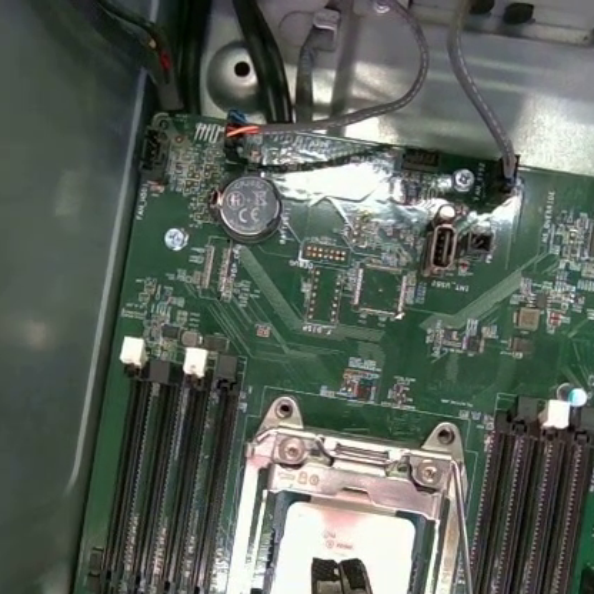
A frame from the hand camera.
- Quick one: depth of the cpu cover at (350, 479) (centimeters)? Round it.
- Roughly 19 centimeters.
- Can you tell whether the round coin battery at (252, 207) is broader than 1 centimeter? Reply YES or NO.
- YES
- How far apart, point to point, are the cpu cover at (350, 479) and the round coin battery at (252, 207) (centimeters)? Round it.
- My estimate is 10 centimeters.
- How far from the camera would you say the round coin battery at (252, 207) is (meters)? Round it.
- Its depth is about 0.19 meters.
